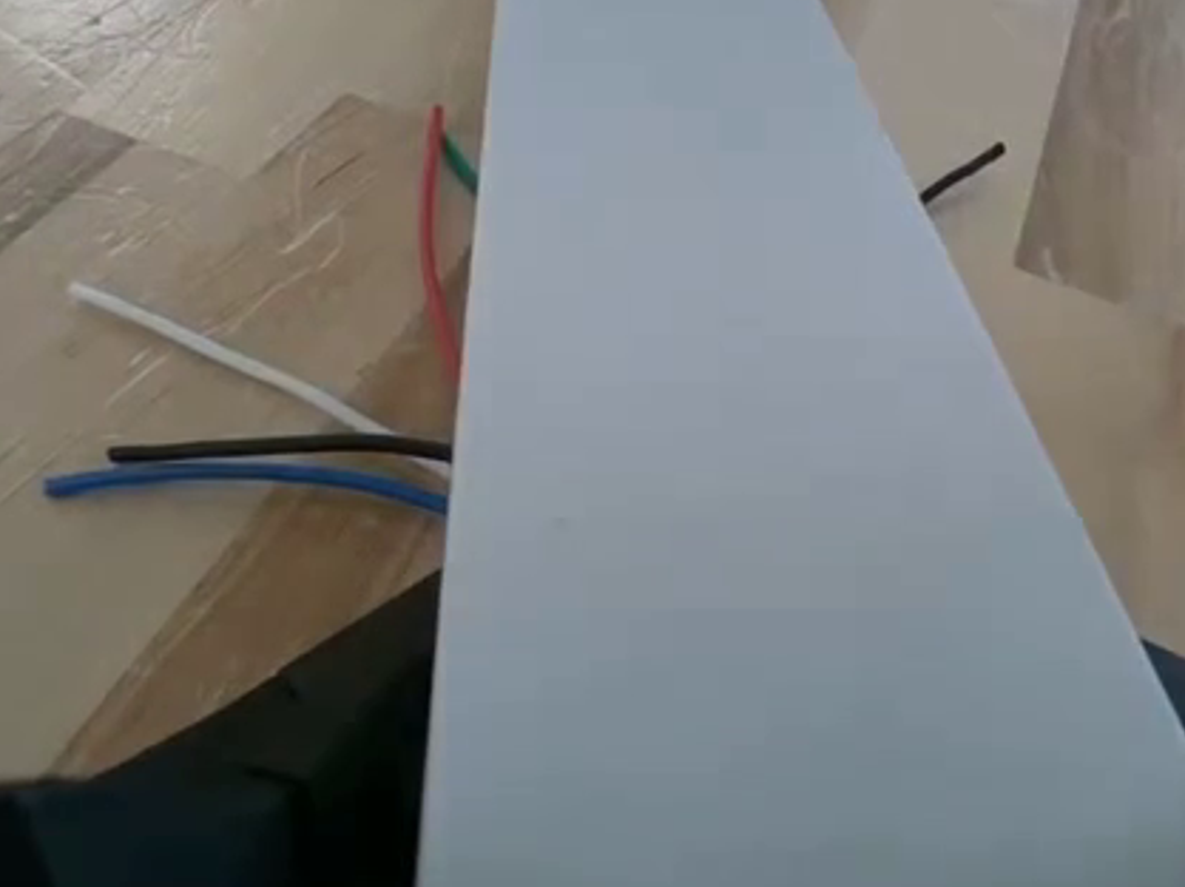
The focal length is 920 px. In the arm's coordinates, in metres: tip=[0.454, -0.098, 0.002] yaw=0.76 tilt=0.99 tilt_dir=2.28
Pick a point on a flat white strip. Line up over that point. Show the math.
Flat white strip: at (745, 496)
Going straight down, the gripper lands at: (720, 601)
Gap right in the picture ≈ -0.003 m
Gap up in the picture ≈ -0.006 m (as if seen from straight overhead; perspective puts the point's pixel above the landing spot)
Picture right, in the arm's axes = (cos(yaw), sin(yaw)) = (cos(0.76), sin(0.76)) = (0.725, 0.689)
Picture up, in the arm's axes = (-sin(yaw), cos(yaw)) = (-0.689, 0.725)
Move = gap right * picture right + gap up * picture up = -0.003 * (0.725, 0.689) + (-0.006) * (-0.689, 0.725) = (0.002, -0.006) m
Target = tip + move = (0.454, -0.098) + (0.002, -0.006) = (0.456, -0.104) m
Distance to move = sqrt(0.002^2 + (-0.006)^2) = 0.006 m
Lined up before moving (within 0.02 m)? 0.006 < 0.02, so yes
